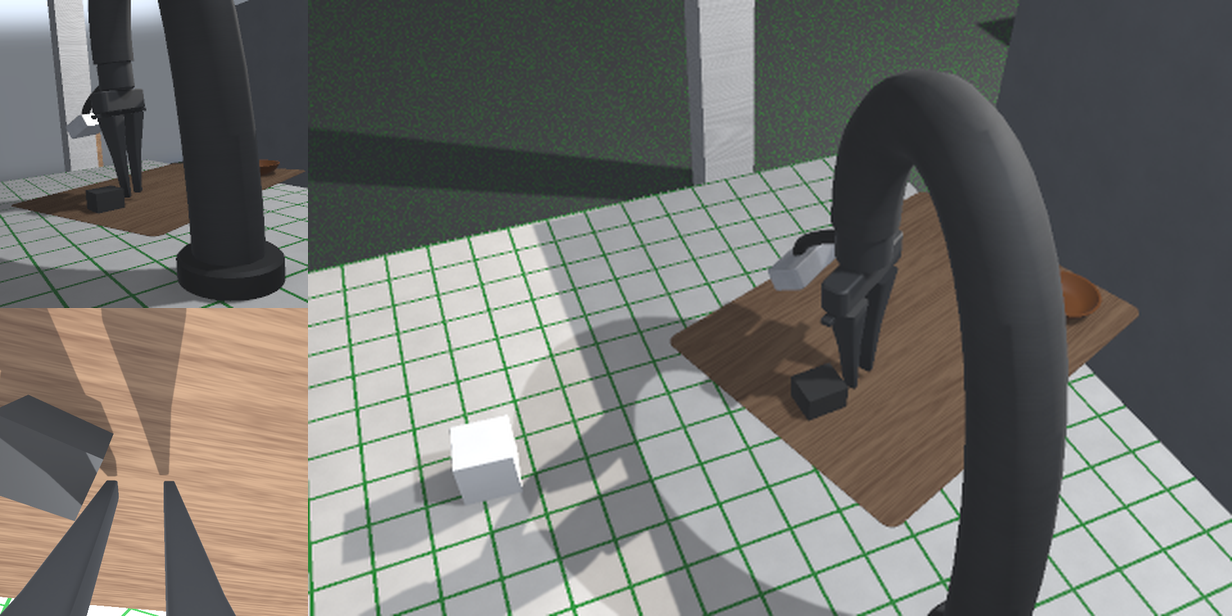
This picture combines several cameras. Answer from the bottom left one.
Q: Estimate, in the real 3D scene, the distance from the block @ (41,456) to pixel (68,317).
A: 5.9 centimeters
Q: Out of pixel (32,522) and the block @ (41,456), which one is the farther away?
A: Pixel (32,522)
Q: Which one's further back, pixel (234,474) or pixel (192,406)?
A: Pixel (234,474)
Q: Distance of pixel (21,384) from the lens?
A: 10.5 centimeters
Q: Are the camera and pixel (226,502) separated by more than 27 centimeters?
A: Nope
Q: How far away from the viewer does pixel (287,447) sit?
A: 12.3 centimeters
